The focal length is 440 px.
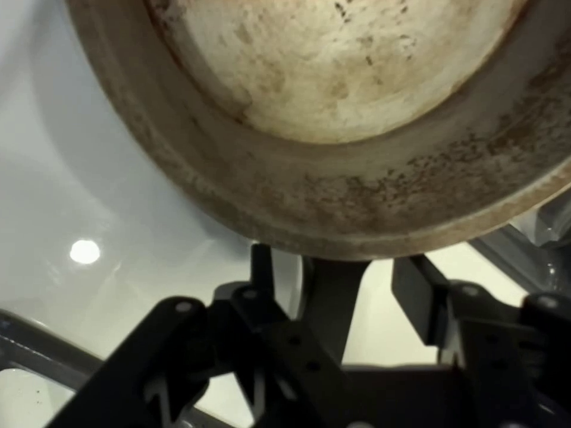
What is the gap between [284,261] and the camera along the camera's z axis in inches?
7.48

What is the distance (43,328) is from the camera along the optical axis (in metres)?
0.178

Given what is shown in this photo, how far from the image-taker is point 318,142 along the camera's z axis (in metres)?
0.165

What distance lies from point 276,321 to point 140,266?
96 mm

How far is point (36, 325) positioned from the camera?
0.581 feet

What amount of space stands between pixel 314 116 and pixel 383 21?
0.039 m

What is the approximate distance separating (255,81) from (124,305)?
0.109m

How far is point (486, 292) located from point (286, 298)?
9.0cm

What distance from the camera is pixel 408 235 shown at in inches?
5.04

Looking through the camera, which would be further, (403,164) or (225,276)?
(225,276)

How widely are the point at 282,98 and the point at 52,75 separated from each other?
0.273 ft

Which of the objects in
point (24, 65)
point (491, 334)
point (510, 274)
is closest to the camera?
point (491, 334)

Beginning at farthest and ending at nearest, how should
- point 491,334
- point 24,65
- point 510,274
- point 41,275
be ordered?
point 510,274 > point 41,275 > point 24,65 > point 491,334

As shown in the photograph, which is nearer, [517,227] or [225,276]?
[225,276]

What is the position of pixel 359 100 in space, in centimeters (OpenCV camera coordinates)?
(2.7, -4.2, 16.4)

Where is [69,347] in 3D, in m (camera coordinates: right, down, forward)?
(-0.093, 0.058, 0.182)

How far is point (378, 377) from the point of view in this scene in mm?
95

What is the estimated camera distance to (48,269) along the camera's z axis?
172 mm

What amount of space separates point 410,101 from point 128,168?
11.1cm

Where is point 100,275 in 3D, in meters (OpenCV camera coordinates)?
(-0.078, 0.026, 0.178)

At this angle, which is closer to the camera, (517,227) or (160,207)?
(160,207)

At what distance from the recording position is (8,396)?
0.679ft

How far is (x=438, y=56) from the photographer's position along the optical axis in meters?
0.161
